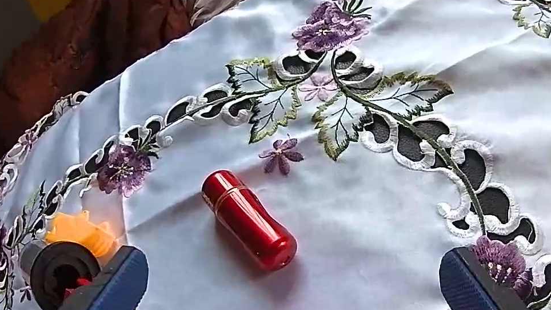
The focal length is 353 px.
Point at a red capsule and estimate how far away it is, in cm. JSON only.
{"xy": [250, 221], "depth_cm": 18.8}
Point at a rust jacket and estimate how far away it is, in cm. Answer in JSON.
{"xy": [113, 3], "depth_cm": 49.5}
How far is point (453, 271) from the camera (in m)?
0.097
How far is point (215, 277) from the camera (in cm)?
19.8
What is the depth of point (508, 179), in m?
0.171
